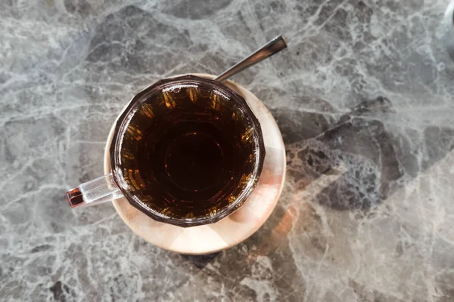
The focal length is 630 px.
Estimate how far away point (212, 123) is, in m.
0.416
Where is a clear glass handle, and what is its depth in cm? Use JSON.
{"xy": [94, 192], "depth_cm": 38.7}
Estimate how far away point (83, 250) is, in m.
0.466
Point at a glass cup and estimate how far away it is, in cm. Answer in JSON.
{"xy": [181, 153], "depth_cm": 42.4}
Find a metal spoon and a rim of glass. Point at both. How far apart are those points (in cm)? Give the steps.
Metal spoon: at (255, 57), depth ~ 40.5 cm
Rim of glass: at (129, 115), depth ~ 39.2 cm
Gap across the image ~ 8.7 cm
Depth gap = 40.5 - 39.2 = 1.3 cm
Distance = sqrt(gap across the image**2 + depth gap**2) = sqrt(8.7**2 + 1.3**2) = 8.8 cm
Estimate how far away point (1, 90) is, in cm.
47.8
